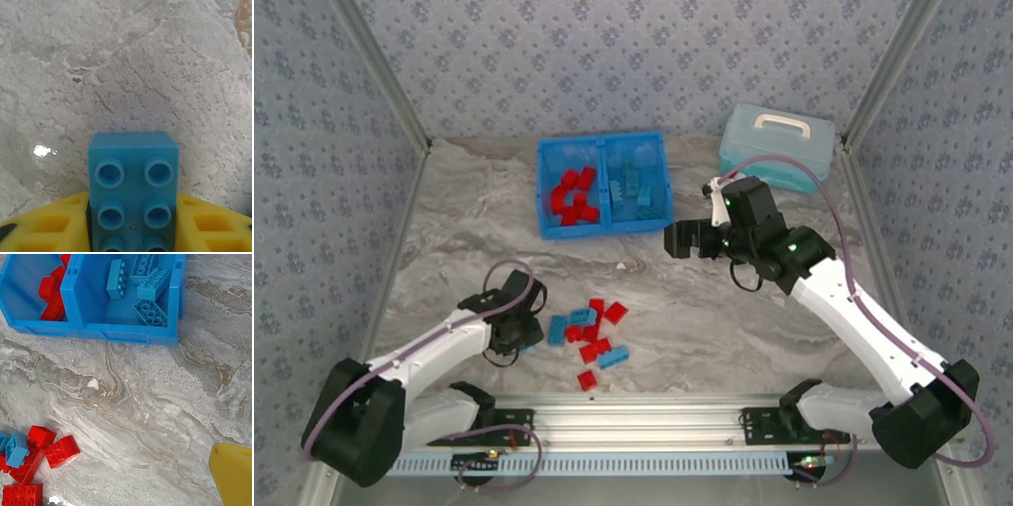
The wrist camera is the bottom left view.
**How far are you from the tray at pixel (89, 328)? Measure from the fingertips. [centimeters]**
26.7 centimeters

